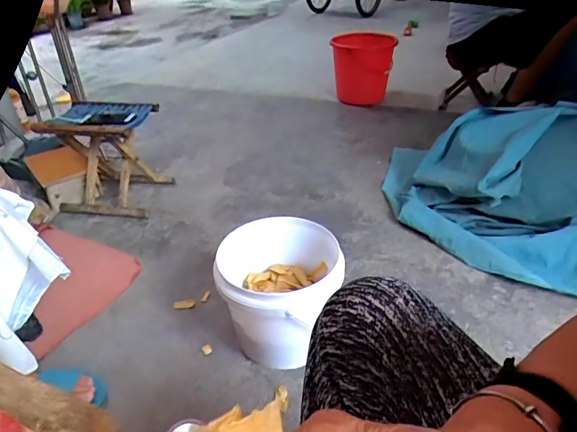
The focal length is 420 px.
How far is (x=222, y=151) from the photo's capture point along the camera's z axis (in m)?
1.627

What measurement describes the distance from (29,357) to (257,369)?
1.382ft

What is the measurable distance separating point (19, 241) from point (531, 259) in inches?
42.97

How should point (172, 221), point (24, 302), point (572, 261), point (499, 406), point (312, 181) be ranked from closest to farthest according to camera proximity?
point (499, 406) → point (24, 302) → point (572, 261) → point (172, 221) → point (312, 181)

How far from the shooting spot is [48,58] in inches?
60.45

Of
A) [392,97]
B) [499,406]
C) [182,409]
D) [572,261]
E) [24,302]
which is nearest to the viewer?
[499,406]

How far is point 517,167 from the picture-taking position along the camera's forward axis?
1.158m

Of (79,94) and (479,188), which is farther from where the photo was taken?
(79,94)

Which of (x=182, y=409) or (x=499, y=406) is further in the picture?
(x=182, y=409)

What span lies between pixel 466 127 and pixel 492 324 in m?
0.676

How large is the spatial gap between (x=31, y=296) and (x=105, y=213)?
2.291 ft

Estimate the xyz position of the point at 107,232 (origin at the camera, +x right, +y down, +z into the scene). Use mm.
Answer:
(-553, 52, 1283)

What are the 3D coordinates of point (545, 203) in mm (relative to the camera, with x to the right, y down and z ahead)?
(701, -35, 1146)

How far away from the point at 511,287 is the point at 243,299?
707 mm

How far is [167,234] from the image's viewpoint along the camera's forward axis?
48.47 inches

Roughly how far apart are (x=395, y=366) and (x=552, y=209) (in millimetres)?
1008

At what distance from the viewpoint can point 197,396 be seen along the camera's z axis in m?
0.817

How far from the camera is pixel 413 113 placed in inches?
74.99

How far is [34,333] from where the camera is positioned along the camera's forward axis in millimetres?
690

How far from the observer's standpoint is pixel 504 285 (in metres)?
1.060

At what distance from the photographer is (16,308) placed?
2.138ft

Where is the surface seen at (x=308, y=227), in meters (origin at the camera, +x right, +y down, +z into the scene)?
(0.044, 0.026, 0.923)

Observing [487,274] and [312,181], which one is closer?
[487,274]
